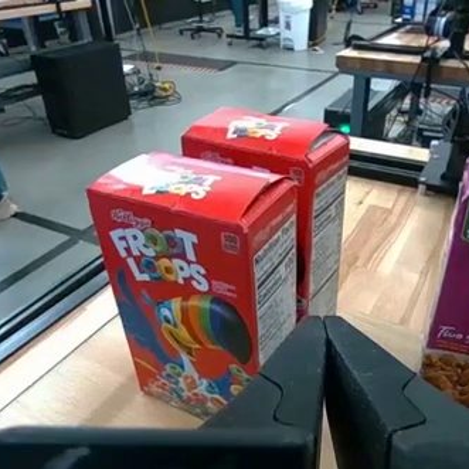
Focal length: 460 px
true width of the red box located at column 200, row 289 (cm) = 8.1
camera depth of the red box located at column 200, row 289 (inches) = 7.0
